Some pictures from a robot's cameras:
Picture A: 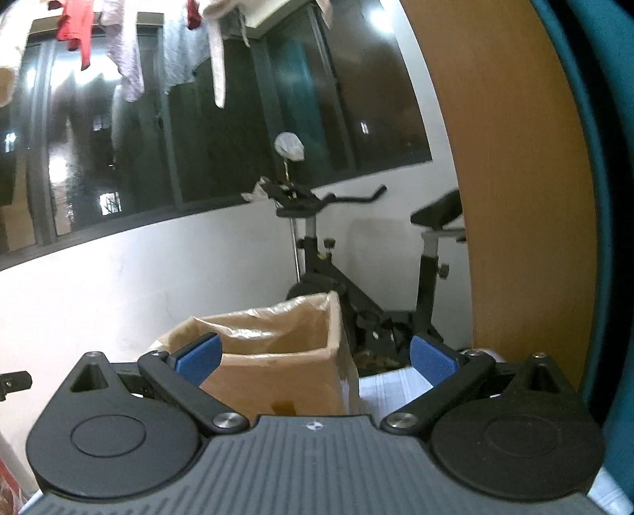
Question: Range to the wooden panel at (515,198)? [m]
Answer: 0.49

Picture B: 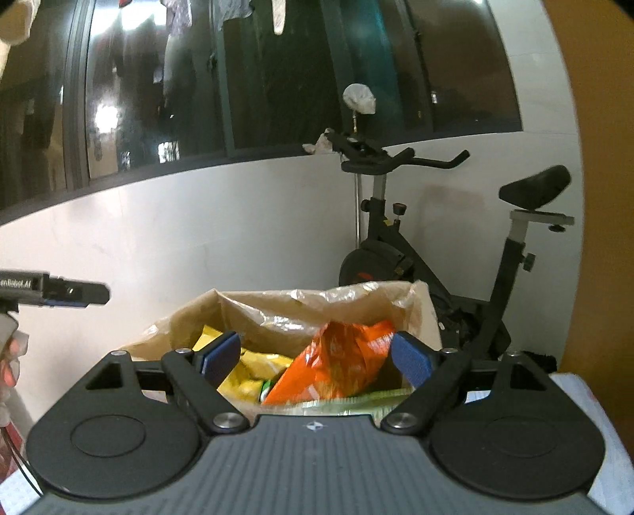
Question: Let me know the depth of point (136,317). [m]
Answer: 1.00

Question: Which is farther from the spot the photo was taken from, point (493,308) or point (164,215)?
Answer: point (164,215)

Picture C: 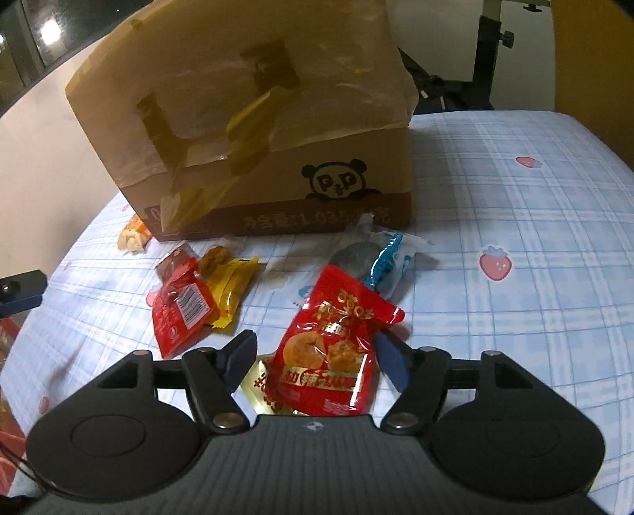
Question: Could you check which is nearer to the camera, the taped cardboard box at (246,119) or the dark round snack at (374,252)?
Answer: taped cardboard box

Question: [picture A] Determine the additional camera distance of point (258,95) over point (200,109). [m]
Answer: 0.30

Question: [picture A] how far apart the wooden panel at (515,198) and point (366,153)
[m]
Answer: 1.13

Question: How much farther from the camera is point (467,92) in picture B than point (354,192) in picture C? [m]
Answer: 0.81

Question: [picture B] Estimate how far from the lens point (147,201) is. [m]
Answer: 1.00

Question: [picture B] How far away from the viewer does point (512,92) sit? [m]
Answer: 0.81

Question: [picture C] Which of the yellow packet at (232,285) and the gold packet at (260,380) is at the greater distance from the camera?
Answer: yellow packet

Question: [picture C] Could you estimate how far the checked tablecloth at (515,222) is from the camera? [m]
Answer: 0.20

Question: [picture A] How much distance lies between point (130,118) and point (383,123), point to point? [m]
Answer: 1.37

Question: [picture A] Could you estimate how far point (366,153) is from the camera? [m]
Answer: 1.51

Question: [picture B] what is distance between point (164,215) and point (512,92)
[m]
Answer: 1.45

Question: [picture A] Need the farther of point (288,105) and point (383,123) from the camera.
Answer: point (288,105)

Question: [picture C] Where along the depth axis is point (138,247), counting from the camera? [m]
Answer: 0.32

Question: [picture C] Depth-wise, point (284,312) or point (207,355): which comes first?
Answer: point (207,355)

